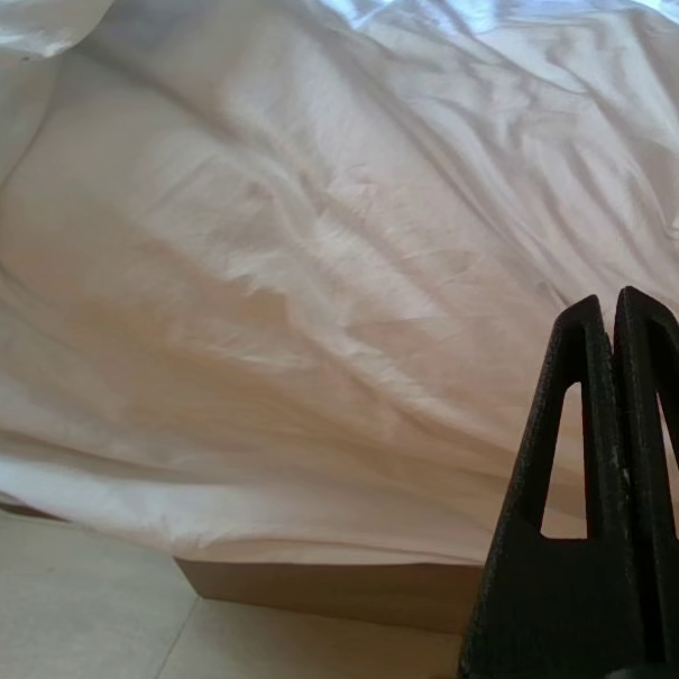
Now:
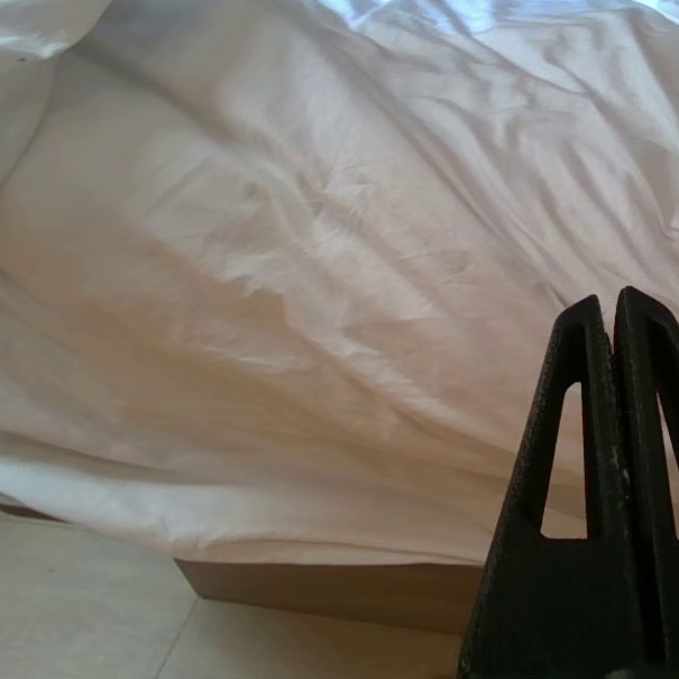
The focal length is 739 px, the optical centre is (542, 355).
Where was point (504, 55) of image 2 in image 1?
[506, 55]
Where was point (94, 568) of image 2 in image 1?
[95, 567]
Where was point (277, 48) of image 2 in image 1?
[280, 48]
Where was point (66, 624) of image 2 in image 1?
[66, 624]
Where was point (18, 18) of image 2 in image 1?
[22, 17]
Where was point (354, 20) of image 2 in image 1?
[356, 20]
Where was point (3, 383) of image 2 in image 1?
[5, 382]
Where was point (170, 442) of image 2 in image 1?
[171, 441]
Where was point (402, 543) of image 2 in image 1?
[403, 543]
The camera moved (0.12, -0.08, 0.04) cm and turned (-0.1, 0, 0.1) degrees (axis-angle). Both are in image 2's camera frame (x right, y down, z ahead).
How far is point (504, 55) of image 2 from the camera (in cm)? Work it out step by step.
Same point in image 1: (506, 55)
Lens distortion: small
With the camera's turn undone = (506, 55) rotated by (0.1, 0, -0.1) degrees = (505, 54)
Shift in x = 505 - 504 = 1 px, too small to triangulate
Depth ≈ 54.6 cm
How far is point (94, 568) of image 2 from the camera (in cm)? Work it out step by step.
Same point in image 1: (95, 567)
Lens distortion: small
With the camera's turn undone = (95, 567) rotated by (0.1, 0, -0.1) degrees = (96, 566)
Shift in x = 96 - 94 = 2 px, too small to triangulate
Depth ≈ 90.0 cm
